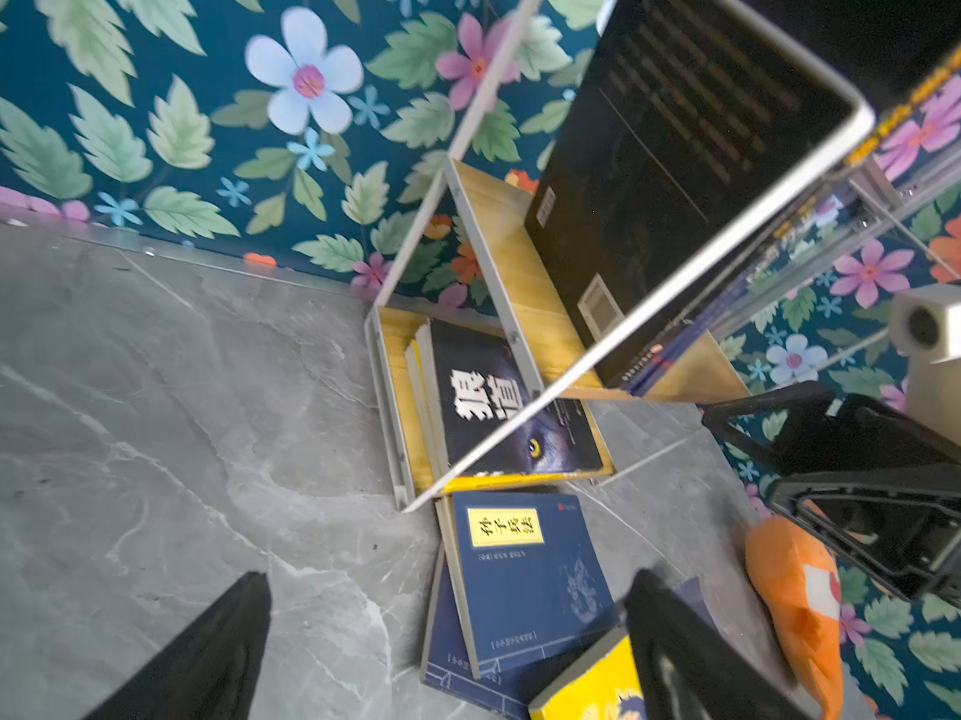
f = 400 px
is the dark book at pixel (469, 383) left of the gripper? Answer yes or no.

No

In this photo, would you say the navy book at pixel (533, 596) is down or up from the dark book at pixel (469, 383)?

Down

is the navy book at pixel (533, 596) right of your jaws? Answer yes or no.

Yes

